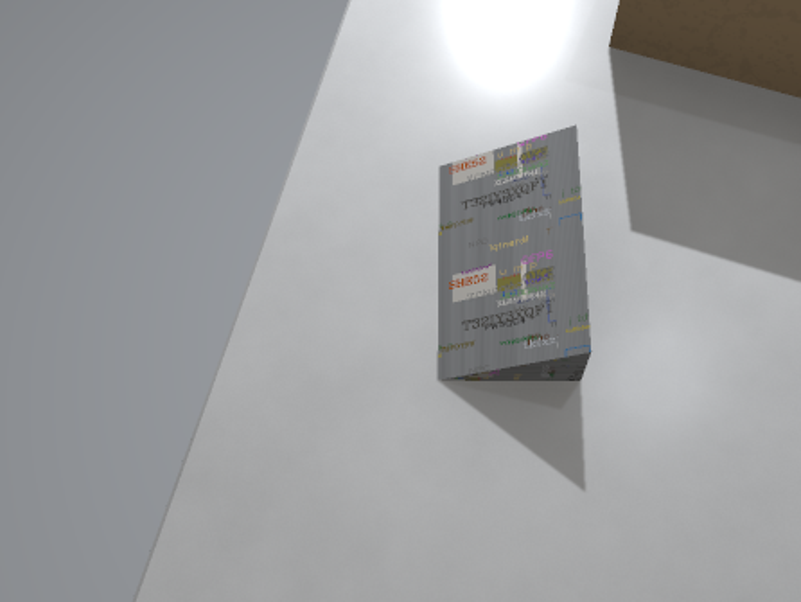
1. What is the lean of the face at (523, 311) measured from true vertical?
63°
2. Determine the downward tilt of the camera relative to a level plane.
64°
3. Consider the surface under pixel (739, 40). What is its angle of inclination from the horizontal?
90°
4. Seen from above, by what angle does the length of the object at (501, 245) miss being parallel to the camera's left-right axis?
89°
